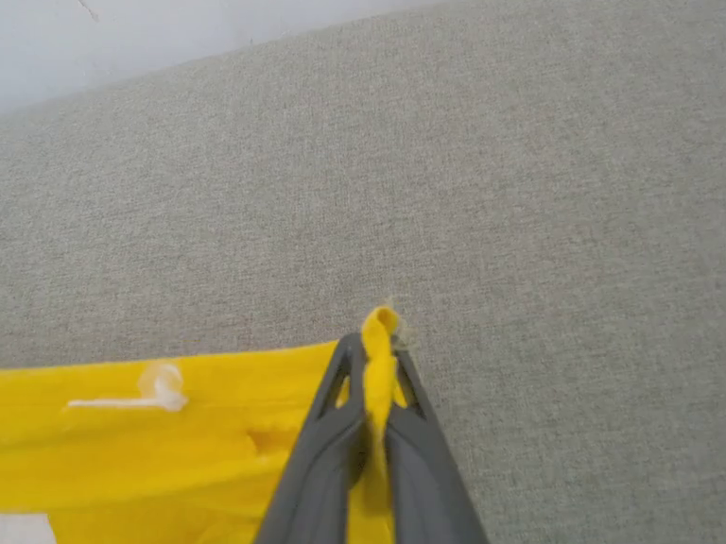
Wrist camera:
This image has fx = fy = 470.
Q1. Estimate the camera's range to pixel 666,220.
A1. 18.5 centimetres

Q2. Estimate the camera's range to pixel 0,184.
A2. 29.0 centimetres

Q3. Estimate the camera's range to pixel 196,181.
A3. 24.8 centimetres

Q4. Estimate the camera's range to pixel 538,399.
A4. 16.2 centimetres

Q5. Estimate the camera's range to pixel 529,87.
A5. 23.8 centimetres

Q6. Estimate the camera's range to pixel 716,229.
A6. 18.0 centimetres

